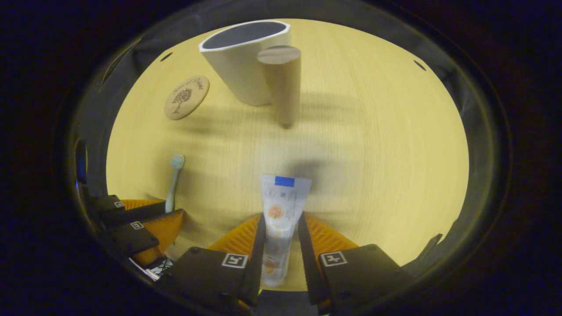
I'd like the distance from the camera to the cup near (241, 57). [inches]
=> 2.7 inches.
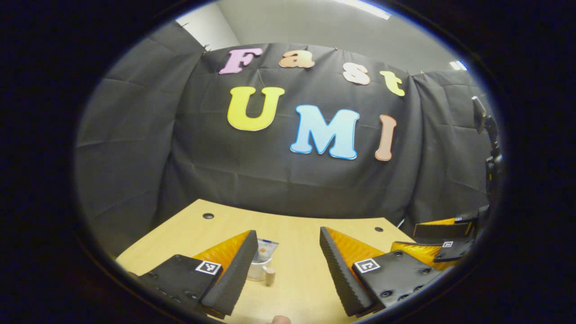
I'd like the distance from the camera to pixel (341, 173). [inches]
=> 31.8 inches.
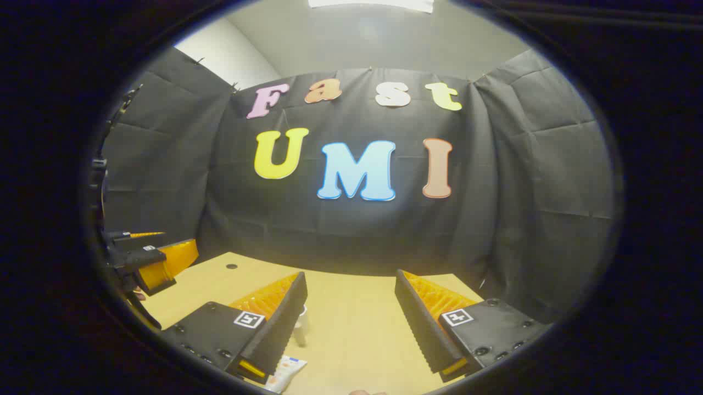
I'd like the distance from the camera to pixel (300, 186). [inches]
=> 32.4 inches.
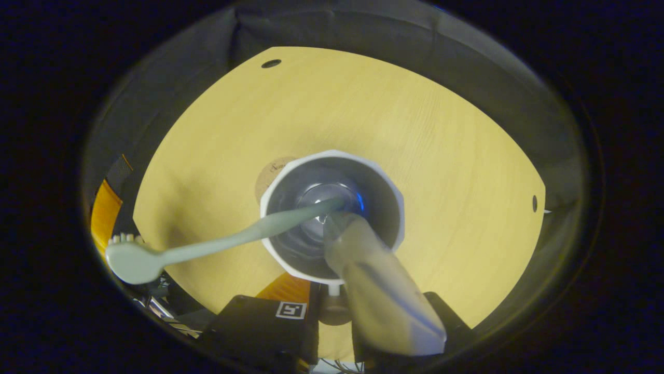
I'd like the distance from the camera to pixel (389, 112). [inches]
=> 9.6 inches.
